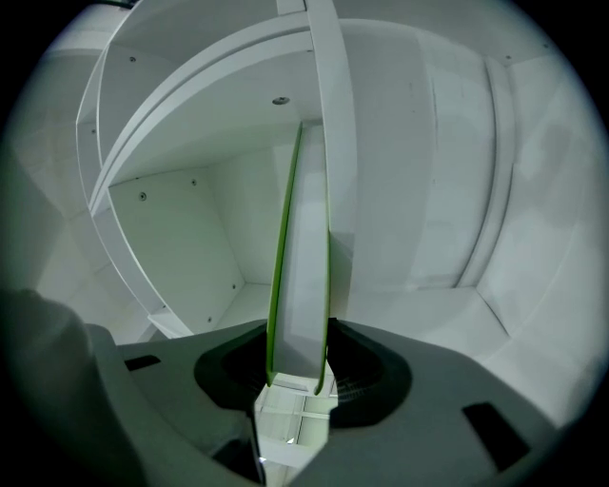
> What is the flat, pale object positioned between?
It is positioned between the two dark jaws of the gripper.
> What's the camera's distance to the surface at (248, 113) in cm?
9.6
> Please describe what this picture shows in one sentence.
A round, wide-angle view shows a gripper with dark jaws holding a slim white item with green edges near white shelving compartments.
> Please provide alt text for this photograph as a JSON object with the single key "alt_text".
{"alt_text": "Wide-angle view of a gripper holding a flat, pale object with green edges in front of white shelving."}
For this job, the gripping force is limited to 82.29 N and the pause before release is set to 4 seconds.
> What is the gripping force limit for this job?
82.29 N
